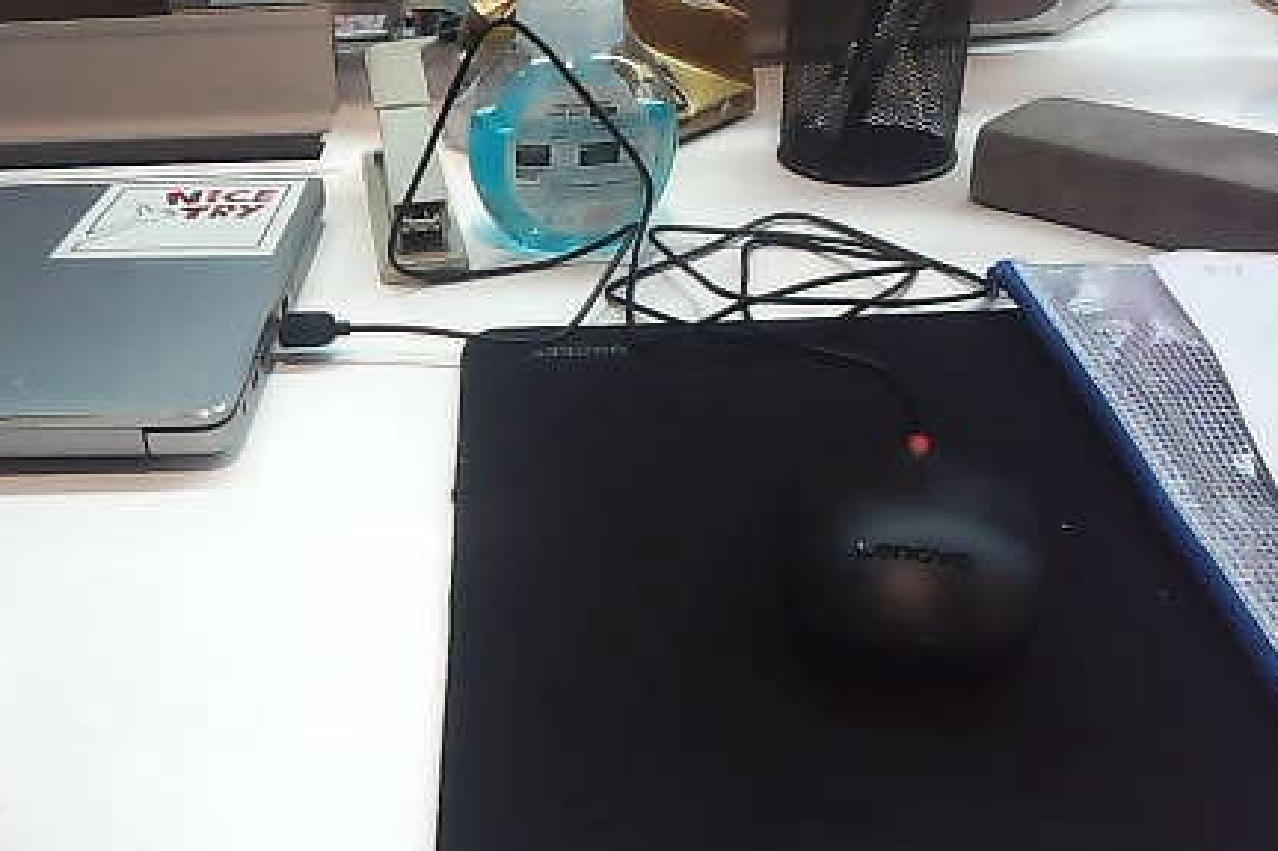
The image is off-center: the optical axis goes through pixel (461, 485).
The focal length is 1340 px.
Operator: in camera coordinates (x right, y up, z backward), what is the position of the mouse? use centimetres.
Robot: 10.8, -1.7, -32.2
